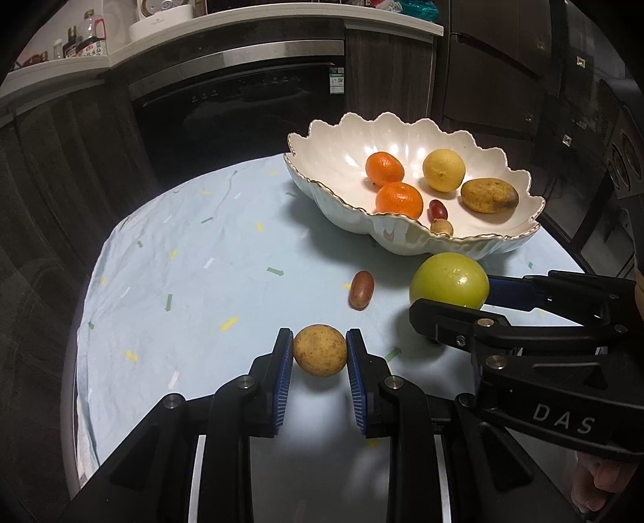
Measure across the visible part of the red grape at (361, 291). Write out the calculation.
Physical size ≈ 3.1 cm
Opposite edges: (357, 310), (366, 271)
Size in the image = sqrt((366 - 357)^2 + (310 - 271)^2) = 40 px
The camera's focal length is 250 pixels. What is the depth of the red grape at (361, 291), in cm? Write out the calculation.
Distance = focal length * physical size / size in the image = 250 * 3.1 / 40 = 19.4 cm
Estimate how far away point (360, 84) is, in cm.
57.0
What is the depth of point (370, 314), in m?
0.179
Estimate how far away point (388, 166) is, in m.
0.248
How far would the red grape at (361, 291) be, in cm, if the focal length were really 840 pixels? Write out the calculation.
Distance = focal length * physical size / size in the image = 840 * 3.1 / 40 = 65.1 cm
